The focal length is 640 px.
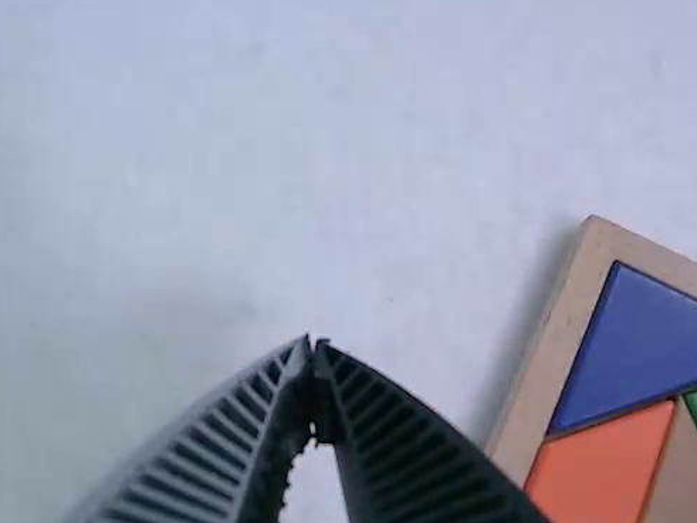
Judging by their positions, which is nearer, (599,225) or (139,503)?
(139,503)

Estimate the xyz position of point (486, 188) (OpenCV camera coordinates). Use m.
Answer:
(0.038, -0.020, 0.176)

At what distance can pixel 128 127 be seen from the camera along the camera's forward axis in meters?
0.174

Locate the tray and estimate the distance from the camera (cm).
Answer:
[560,356], 15.4 cm

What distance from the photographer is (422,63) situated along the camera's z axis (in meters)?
0.184

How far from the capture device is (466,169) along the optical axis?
0.177 meters

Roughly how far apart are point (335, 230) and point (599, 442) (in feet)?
0.268

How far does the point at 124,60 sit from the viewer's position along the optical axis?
0.179 meters

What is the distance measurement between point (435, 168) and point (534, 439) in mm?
74

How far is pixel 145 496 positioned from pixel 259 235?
3.55 inches

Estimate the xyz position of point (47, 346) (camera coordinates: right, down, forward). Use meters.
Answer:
(-0.074, 0.021, 0.159)

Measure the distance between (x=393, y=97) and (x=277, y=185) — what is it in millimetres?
42

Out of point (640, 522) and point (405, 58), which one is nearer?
point (640, 522)

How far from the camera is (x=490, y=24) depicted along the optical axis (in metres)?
0.188

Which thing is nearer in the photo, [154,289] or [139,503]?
[139,503]

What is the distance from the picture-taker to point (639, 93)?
0.185m

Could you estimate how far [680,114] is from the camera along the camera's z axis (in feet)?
0.602

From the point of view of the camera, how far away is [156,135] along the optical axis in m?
0.174
